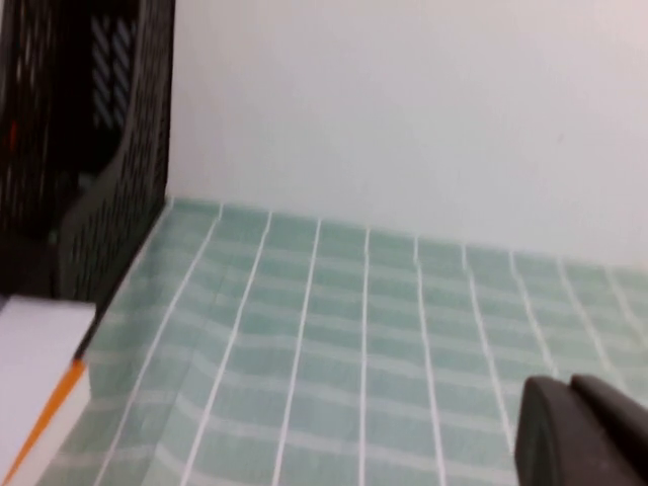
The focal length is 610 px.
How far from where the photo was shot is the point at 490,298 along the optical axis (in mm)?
563

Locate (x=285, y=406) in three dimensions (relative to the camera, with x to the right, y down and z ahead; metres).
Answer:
(-0.021, 0.101, 0.398)

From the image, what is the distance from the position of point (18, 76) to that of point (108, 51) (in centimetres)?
12.4

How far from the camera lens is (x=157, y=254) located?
20.65 inches

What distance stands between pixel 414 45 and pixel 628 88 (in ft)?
0.662

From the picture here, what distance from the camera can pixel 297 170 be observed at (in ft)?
2.004

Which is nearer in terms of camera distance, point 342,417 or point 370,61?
point 342,417

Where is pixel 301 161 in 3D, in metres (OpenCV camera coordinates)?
(-0.015, -0.089, 0.606)

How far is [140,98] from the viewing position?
0.461 meters

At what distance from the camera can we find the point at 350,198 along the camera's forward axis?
0.625m

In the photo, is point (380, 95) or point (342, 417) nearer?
point (342, 417)

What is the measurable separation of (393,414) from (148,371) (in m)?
0.163

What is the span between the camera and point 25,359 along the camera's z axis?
303 millimetres

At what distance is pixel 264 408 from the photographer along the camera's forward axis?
0.393 meters

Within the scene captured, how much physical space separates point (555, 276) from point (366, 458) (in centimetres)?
33.7

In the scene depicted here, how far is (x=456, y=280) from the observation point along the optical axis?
579mm

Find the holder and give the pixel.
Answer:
[111,182]
